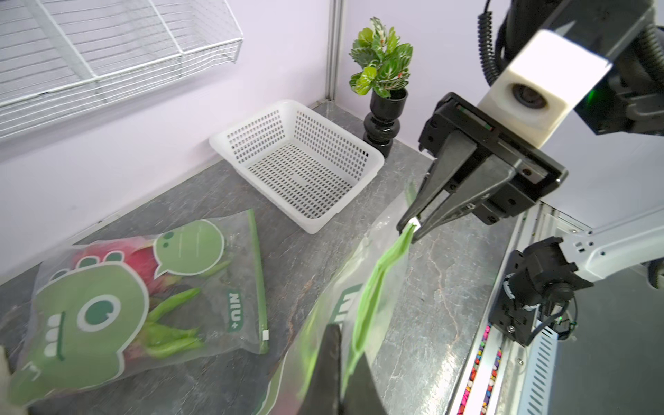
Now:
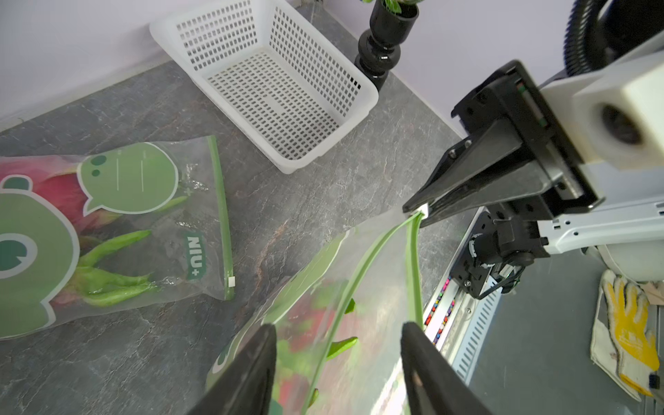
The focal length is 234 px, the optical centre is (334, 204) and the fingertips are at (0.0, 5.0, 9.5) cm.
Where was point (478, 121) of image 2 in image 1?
[438, 143]
